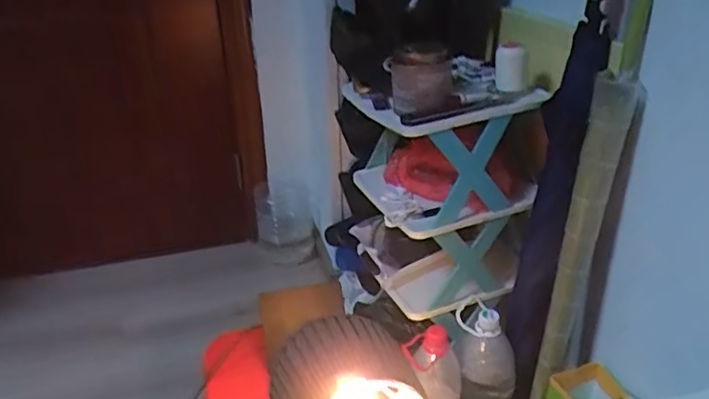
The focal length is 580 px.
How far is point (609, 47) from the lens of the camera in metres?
0.765

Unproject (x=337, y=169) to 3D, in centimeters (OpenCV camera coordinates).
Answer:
(-3.7, -6.6, 127.0)

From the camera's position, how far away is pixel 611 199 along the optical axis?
0.799 meters

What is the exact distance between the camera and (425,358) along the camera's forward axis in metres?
0.891

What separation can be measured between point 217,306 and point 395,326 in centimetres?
48.8

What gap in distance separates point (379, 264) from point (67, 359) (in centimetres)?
69.5

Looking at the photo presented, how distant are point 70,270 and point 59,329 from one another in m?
0.244

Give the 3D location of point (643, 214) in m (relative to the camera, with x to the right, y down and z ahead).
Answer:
(0.391, 0.020, 0.783)

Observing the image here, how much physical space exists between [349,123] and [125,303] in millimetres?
645

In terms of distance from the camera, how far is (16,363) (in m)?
1.201

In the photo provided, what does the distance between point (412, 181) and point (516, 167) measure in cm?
16.7

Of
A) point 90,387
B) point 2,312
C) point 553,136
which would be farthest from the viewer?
point 2,312

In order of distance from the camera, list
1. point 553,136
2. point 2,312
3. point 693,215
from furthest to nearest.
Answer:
point 2,312 > point 553,136 > point 693,215

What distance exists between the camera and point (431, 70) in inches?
29.60

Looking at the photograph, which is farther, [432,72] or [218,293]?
[218,293]

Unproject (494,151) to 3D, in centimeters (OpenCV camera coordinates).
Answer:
(20.2, -6.9, 83.2)

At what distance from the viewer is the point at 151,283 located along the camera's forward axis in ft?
4.510

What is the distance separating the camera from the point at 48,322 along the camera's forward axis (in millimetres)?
1253

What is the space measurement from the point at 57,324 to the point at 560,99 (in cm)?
110.4

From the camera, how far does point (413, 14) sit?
2.952 ft

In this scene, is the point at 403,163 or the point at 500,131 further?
the point at 403,163

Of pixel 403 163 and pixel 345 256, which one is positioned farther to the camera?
pixel 345 256

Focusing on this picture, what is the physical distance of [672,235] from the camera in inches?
29.95
